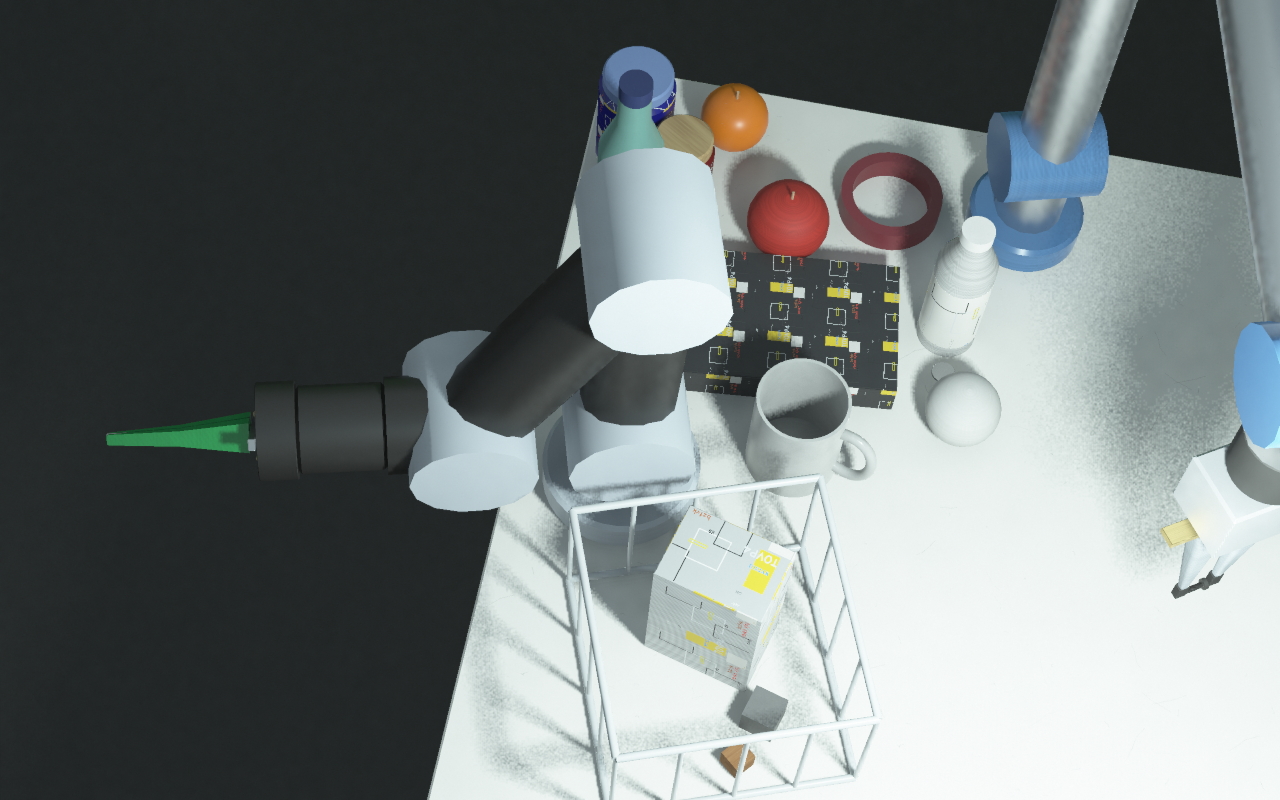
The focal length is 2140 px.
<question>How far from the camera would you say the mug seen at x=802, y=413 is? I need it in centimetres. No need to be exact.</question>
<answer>194</answer>
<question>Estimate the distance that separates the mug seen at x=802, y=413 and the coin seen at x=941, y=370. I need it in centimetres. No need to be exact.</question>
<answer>14</answer>
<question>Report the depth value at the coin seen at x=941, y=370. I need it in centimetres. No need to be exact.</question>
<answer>198</answer>
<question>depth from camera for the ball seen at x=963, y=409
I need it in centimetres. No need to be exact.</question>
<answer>189</answer>
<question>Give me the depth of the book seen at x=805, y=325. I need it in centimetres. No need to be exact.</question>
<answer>196</answer>
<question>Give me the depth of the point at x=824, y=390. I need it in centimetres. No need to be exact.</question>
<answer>189</answer>
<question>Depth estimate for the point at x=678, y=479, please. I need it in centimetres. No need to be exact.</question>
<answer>180</answer>
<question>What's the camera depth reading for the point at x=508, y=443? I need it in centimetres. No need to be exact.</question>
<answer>174</answer>
